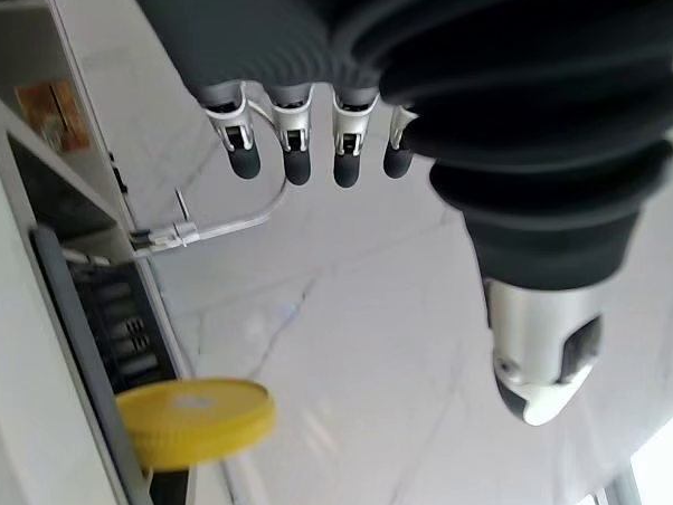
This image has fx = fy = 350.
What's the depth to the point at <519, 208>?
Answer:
7.1 centimeters
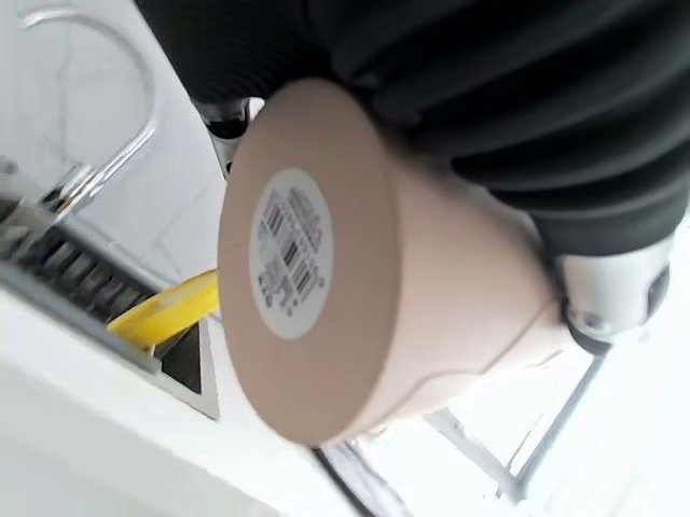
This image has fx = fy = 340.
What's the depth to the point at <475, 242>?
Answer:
7.3 centimeters
